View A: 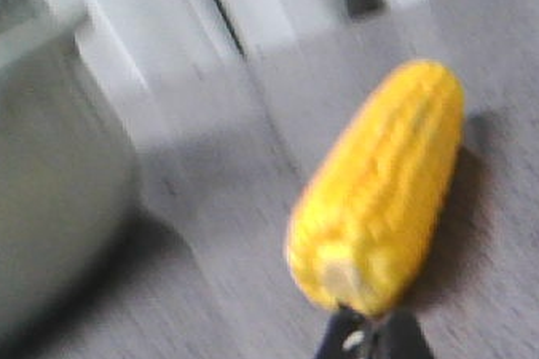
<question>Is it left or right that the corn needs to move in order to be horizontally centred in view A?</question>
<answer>left</answer>
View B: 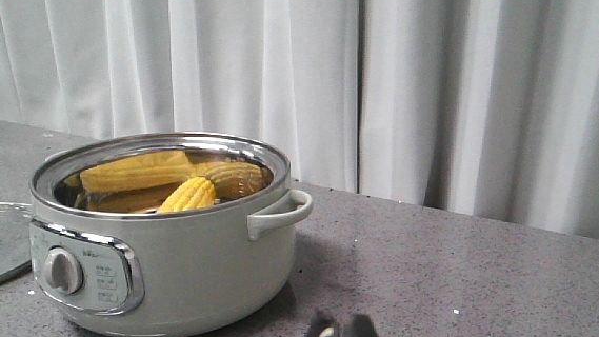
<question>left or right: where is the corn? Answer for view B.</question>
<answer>left</answer>
